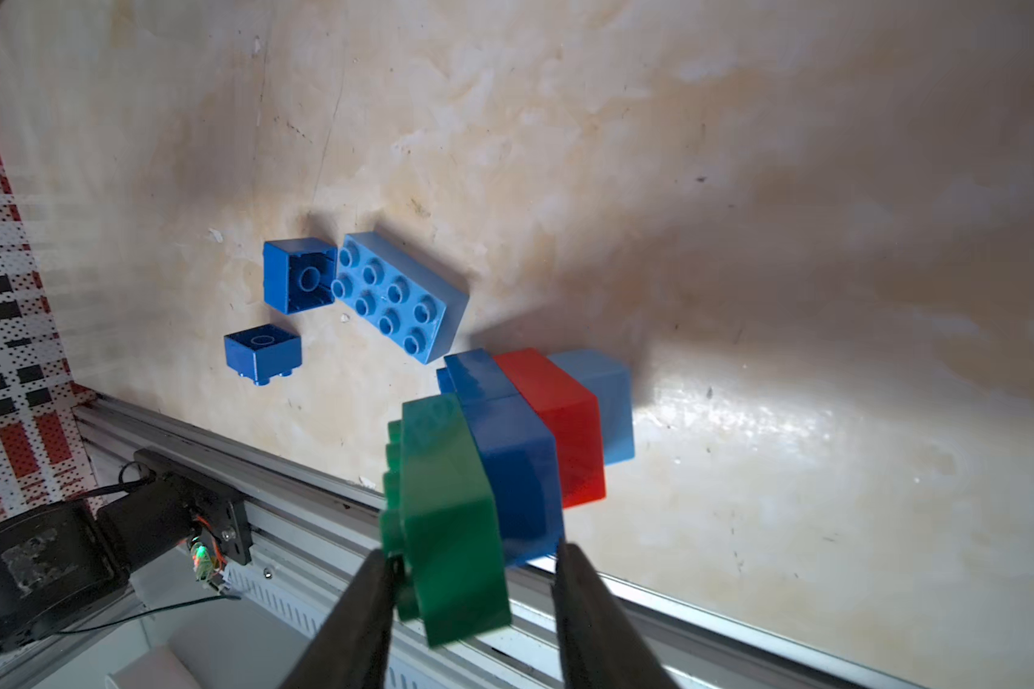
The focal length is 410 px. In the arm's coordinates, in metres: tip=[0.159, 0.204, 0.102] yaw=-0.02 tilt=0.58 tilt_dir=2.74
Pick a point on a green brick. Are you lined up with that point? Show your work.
Green brick: at (440, 522)
Spot straight below the gripper: (473, 580)
Offset right in the image ≈ -0.002 m
Offset up in the image ≈ 0.020 m
Image right, in the arm's axes = (cos(yaw), sin(yaw)) = (cos(-0.02), sin(-0.02)) = (1.000, -0.020)
Image up, in the arm's axes = (-sin(yaw), cos(yaw)) = (0.020, 1.000)
Move = offset right · image right + offset up · image up = -0.002 · (1.000, -0.020) + 0.020 · (0.020, 1.000) = (-0.002, 0.020) m
Target = tip + move = (0.159, 0.204) + (-0.002, 0.020) = (0.157, 0.224) m
Distance to move = √((-0.002)² + 0.020²) = 0.02010 m
Lined up (within 0.02 m)? 0.02010 ≥ 0.02, so no
